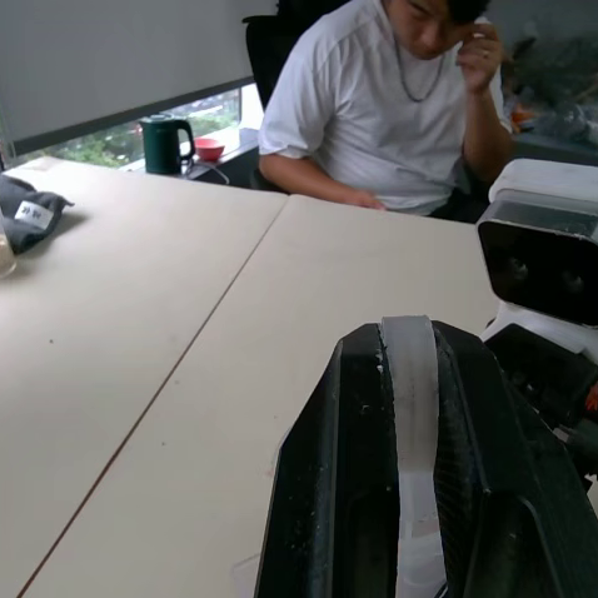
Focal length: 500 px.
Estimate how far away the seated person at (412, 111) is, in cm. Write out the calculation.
Physical size ≈ 49.3 cm
Endpoints: (265, 111), (502, 111)
Size in pixels = 502 − 265 = 237 px
Distance from the camera = focal length × physical size ÷ size in pixels = 500 × 49.3 ÷ 237 = 104.0 cm
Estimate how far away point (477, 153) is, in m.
1.08
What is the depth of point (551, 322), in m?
0.17
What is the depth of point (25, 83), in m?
0.89
